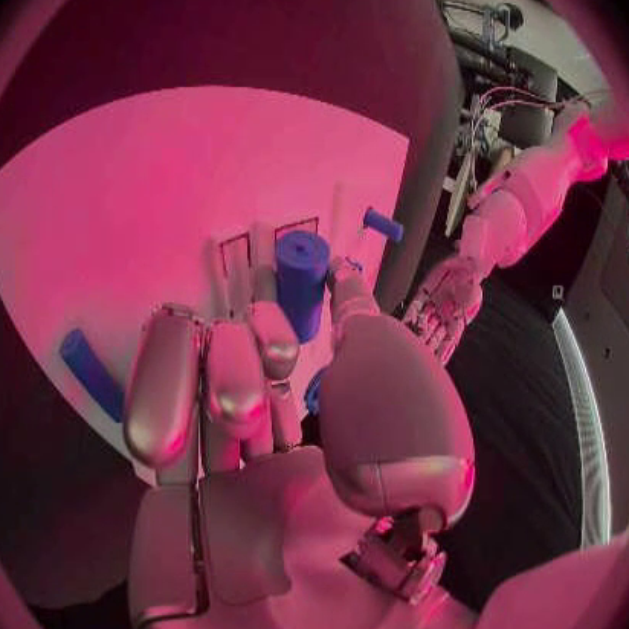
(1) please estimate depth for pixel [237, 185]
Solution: 4.3 inches.
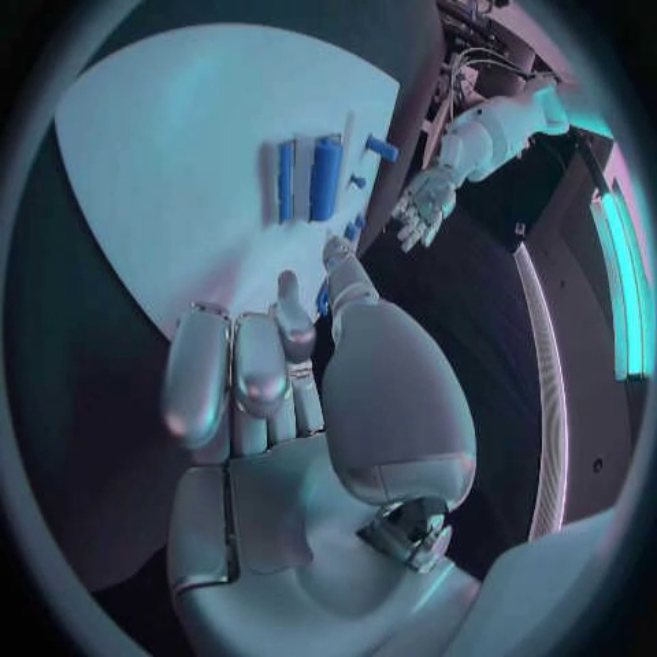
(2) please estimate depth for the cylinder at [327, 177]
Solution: 5.5 inches.
